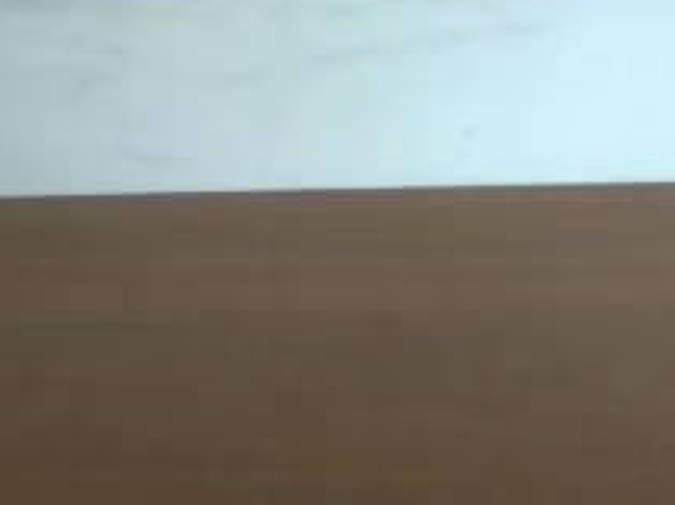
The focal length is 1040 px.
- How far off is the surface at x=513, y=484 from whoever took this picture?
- Around 383mm.
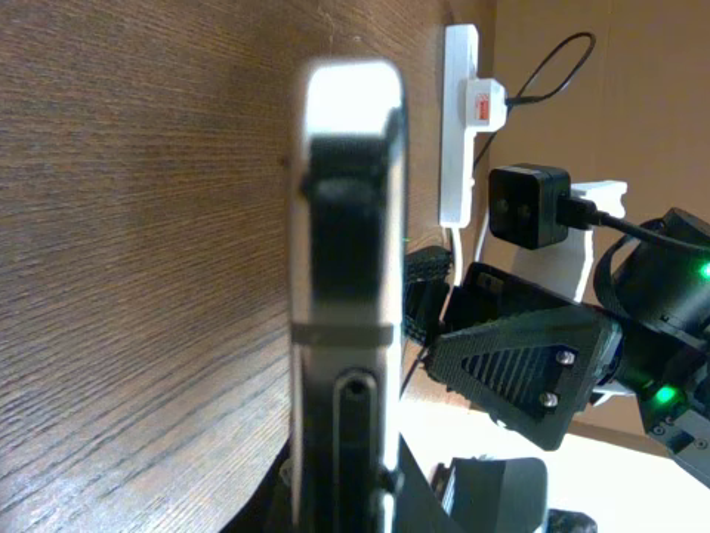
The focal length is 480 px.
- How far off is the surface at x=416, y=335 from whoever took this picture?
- Around 318mm.
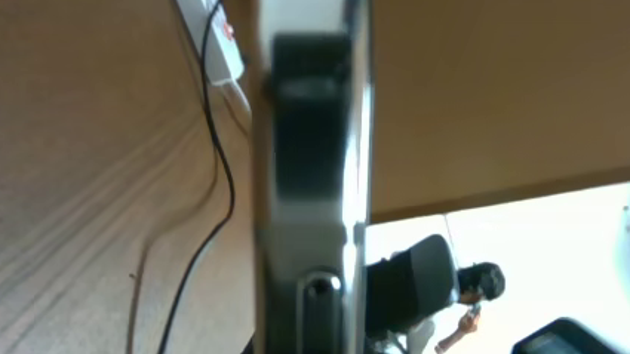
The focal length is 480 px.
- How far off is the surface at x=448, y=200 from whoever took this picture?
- Around 899mm.
